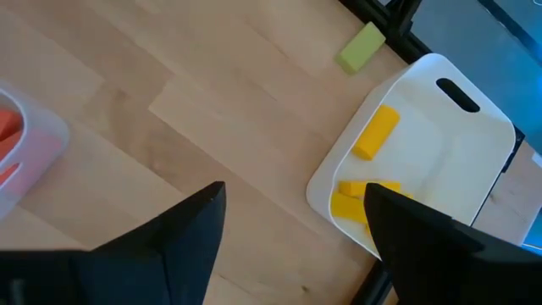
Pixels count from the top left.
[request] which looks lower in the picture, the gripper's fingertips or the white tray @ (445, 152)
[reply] the gripper's fingertips
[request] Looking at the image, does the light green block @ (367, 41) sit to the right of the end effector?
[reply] yes
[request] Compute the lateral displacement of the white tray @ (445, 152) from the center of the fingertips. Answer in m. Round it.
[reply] 0.21 m right
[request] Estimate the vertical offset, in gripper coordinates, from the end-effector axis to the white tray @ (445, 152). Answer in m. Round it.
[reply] 0.06 m down
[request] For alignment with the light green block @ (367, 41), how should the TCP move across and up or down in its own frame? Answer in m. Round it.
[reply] 0.11 m right and 0.07 m up
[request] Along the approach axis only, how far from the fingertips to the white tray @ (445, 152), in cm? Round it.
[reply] 23 cm
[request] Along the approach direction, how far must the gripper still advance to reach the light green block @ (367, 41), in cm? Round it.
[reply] 26 cm
